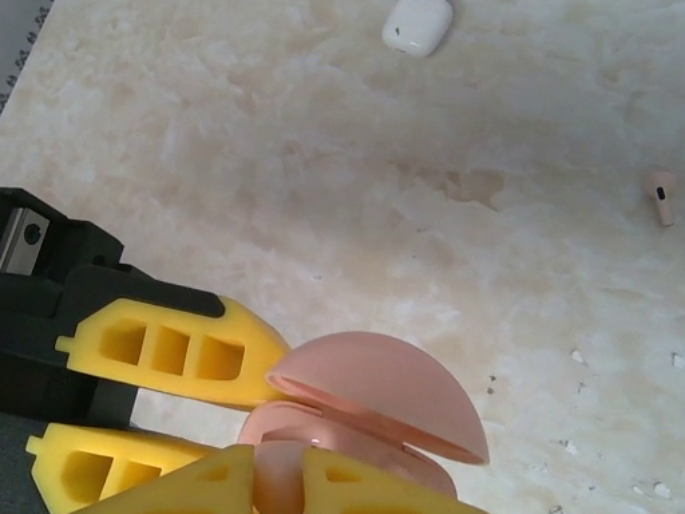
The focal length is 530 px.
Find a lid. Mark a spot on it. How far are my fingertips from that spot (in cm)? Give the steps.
Where the fingertips would meet: pixel (280, 473), depth ≈ 9.3 cm
Lid: pixel (376, 383), depth ≈ 10.5 cm
Ahead = object depth − fingertip depth = 10.5 − 9.3 = 1.2 cm
Right of the fingertips ≈ 1.9 cm
Down from the fingertips ≈ -1.4 cm
Total distance = √(ahead² + right² + down²) = √(1.2² + 1.9² + (-1.4)²) = 2.6 cm
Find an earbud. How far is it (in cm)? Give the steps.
Position in the image: (661, 182)
Opposite edges: (660, 172), (660, 220)
Span in the image = 220 − 172 = 48 px
Actual span ≈ 2.9 cm
Distance = focal length × actual span ÷ span in the image = 530 × 2.9 ÷ 48 = 32.0 cm
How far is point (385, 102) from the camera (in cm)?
40.4
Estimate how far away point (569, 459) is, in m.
0.312
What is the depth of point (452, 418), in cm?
10.6
